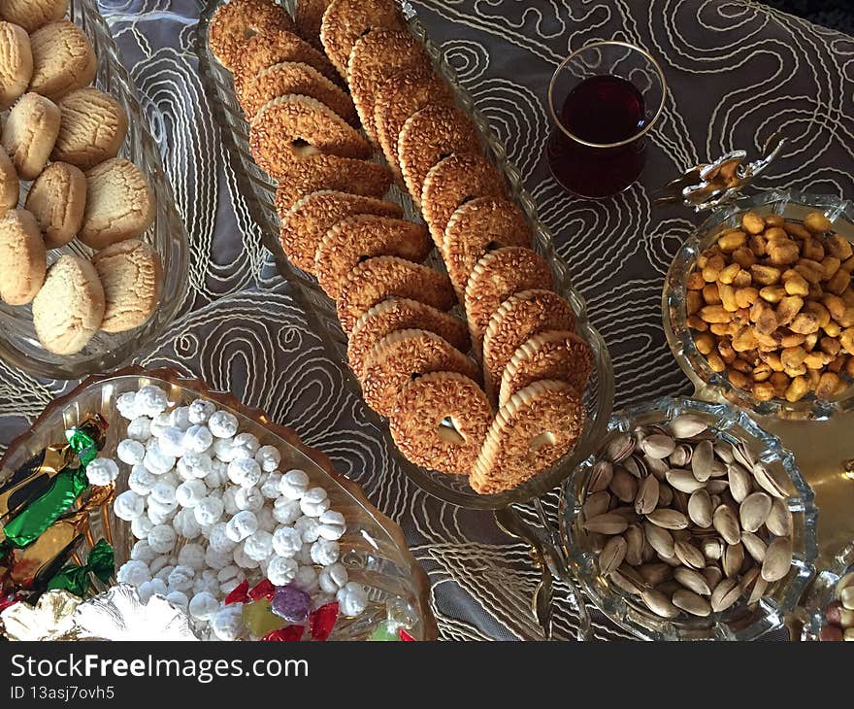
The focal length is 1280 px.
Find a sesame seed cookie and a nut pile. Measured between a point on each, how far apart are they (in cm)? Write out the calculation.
Sesame seed cookie: pixel (301, 134), depth ≈ 67.4 cm
Nut pile: pixel (687, 520), depth ≈ 65.1 cm
Difference in the image plane ≈ 28.1 cm
Depth difference = 67.4 − 65.1 = 2.3 cm
Distance = √(difference in the image plane² + depth difference²) = √(28.1² + 2.3²) = 28.2 cm
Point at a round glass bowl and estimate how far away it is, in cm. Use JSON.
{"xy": [736, 613], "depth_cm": 64.6}
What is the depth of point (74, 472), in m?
0.649
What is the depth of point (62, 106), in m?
0.696
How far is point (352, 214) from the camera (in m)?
0.663
